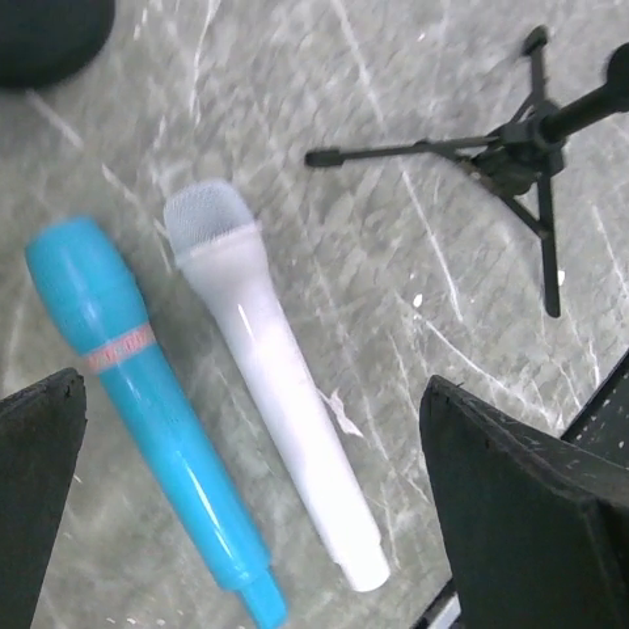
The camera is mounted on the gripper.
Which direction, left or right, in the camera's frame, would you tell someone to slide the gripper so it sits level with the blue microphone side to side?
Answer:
Left
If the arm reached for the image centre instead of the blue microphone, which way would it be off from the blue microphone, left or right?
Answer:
Right
